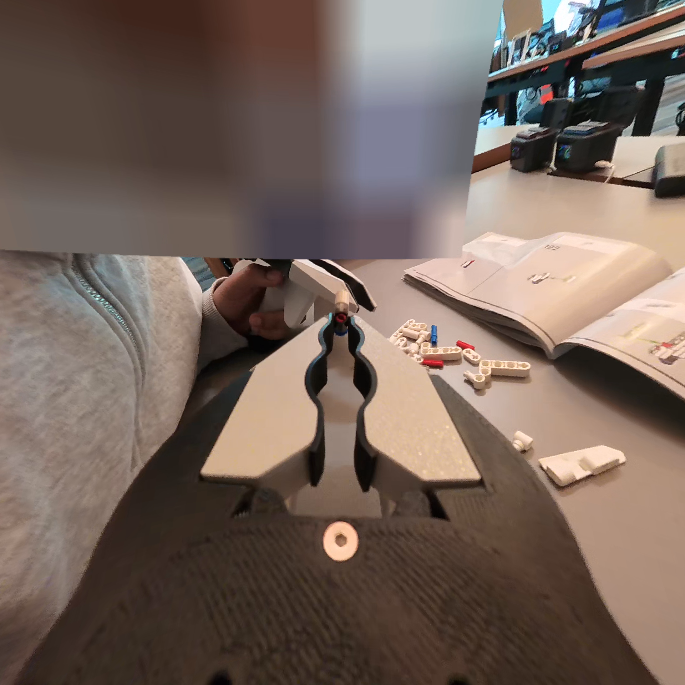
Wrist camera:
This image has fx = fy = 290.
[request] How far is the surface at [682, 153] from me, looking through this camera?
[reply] Roughly 346 millimeters.
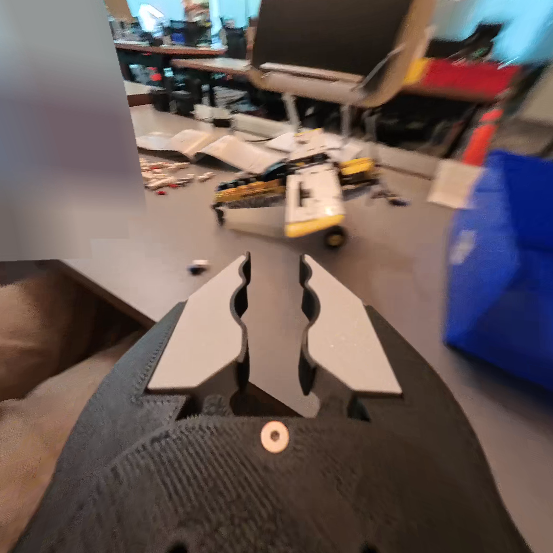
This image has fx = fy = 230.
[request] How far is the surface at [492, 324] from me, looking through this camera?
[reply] Roughly 176 millimeters.
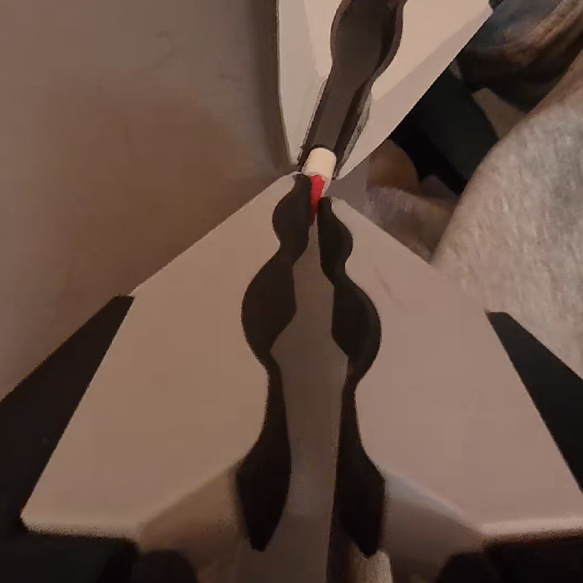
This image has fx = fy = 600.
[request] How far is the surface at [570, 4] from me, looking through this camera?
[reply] Roughly 278 millimeters.
